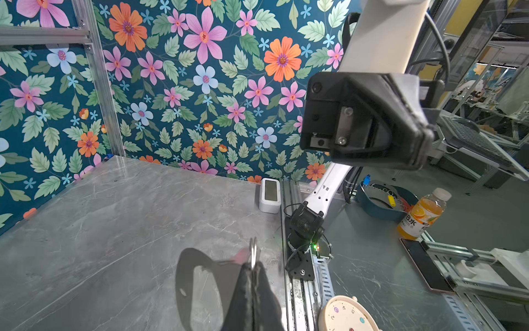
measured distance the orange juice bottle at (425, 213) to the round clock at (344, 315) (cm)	44.5
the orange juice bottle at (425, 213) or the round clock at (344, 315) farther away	orange juice bottle
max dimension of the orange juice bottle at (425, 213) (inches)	8.0
